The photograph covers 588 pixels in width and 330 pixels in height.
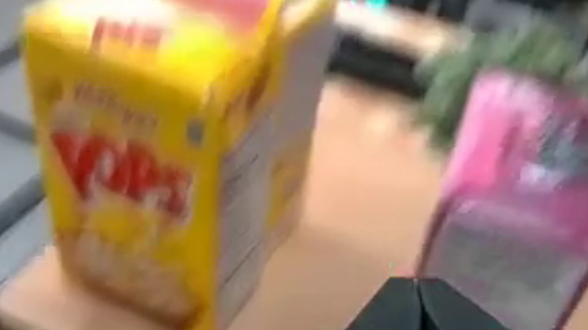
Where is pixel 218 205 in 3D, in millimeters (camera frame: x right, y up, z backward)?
(-24, -13, -216)

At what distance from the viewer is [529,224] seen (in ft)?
0.49

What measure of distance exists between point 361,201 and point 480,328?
0.859 feet

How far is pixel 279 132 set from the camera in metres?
0.24

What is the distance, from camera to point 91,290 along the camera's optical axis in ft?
0.91

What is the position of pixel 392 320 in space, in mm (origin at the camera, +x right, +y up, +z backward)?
(13, -20, -85)

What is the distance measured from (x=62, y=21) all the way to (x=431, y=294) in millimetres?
155

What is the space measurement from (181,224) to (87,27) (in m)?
0.07

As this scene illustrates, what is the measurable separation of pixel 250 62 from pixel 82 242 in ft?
0.35

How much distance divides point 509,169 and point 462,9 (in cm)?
257.9

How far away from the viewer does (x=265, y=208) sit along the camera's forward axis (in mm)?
259

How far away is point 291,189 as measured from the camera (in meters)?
0.29

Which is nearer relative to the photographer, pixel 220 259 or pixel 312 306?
pixel 220 259

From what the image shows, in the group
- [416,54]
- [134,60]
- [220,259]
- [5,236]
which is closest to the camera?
[134,60]

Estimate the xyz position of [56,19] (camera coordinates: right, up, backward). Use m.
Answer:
(-0.070, 0.043, -0.207)

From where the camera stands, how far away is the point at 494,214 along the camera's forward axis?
150mm

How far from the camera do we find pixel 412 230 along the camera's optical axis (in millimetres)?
329

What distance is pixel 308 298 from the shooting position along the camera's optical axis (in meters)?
0.29

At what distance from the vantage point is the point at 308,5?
0.23m

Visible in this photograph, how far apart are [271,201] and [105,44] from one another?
9.8cm

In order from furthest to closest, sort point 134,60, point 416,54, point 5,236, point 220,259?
point 416,54 > point 5,236 > point 220,259 > point 134,60

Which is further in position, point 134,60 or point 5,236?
point 5,236
